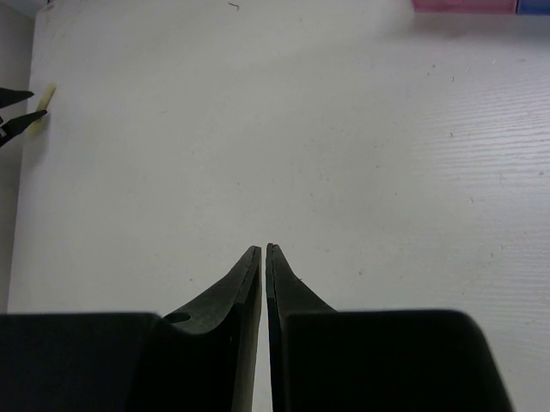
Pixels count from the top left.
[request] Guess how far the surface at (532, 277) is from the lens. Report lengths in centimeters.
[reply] Approximately 22.4 centimeters.
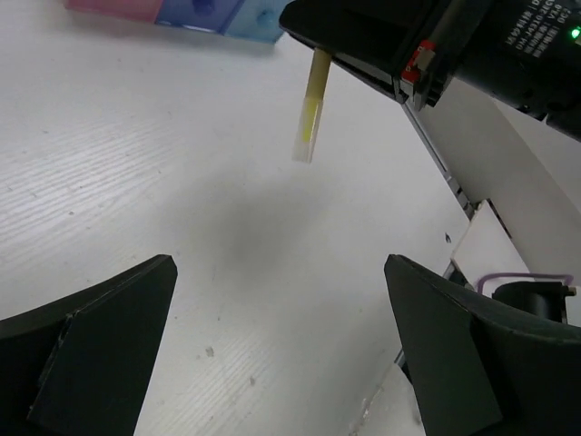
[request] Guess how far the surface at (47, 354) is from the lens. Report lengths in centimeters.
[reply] Approximately 7.3 centimeters.
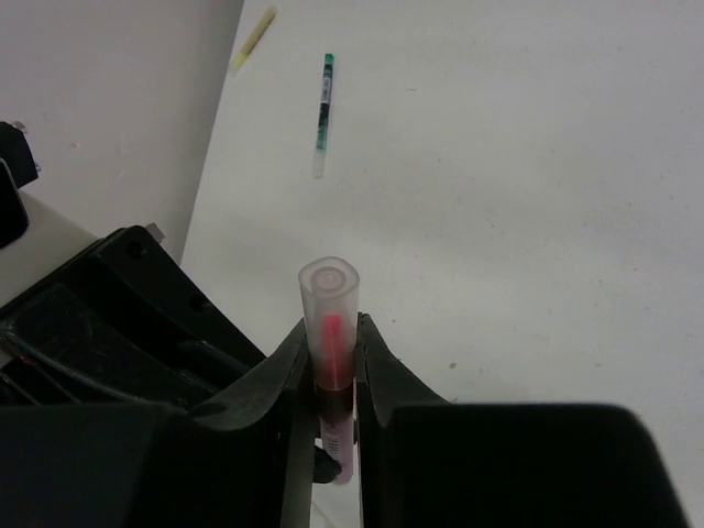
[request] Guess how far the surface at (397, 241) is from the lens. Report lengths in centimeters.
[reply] Approximately 40.1 centimeters.
